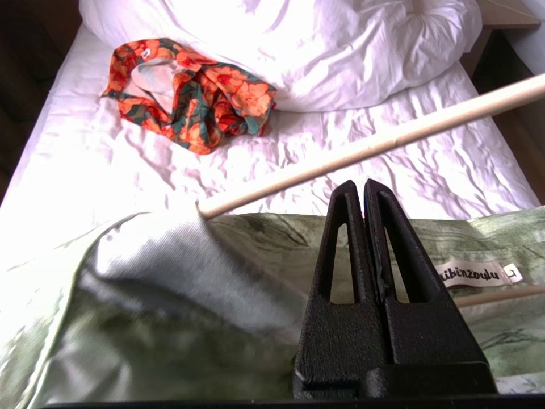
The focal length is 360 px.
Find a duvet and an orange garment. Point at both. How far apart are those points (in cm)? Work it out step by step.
Duvet: pixel (305, 51), depth ≈ 85.9 cm
Orange garment: pixel (192, 94), depth ≈ 82.6 cm
Difference in the image plane ≈ 27.9 cm
Depth difference = 85.9 − 82.6 = 3.3 cm
Distance = √(difference in the image plane² + depth difference²) = √(27.9² + 3.3²) = 28.1 cm
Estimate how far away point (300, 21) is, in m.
0.833
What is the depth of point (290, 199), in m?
0.801
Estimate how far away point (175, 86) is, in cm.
81.3
